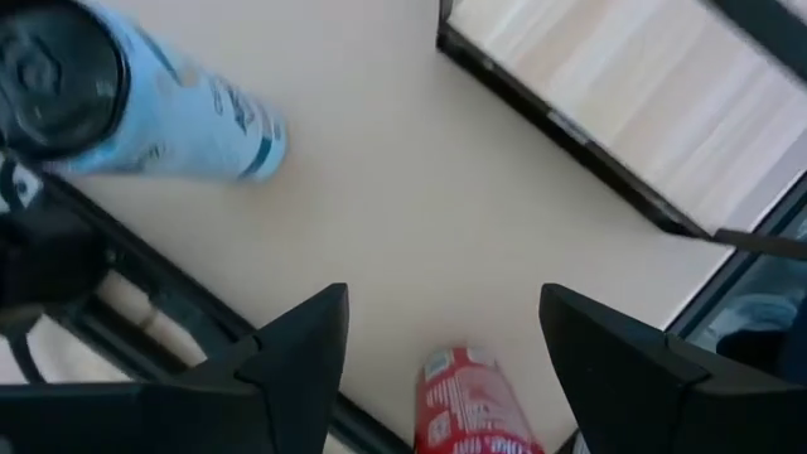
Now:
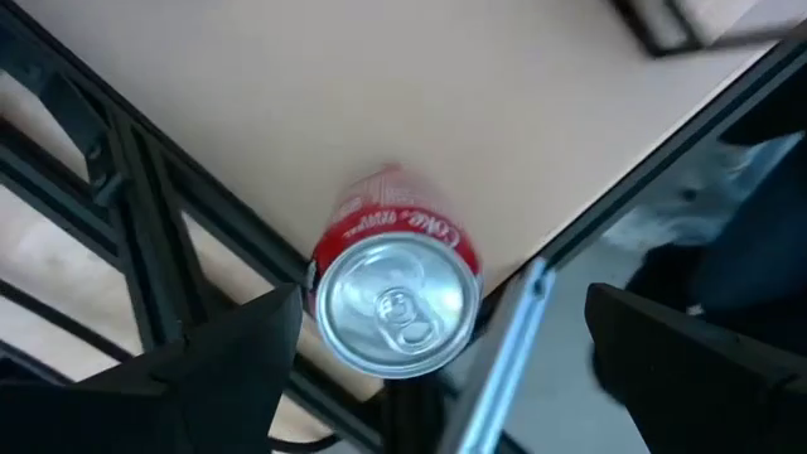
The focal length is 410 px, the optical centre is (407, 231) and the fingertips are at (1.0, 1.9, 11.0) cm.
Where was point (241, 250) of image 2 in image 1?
[345, 438]
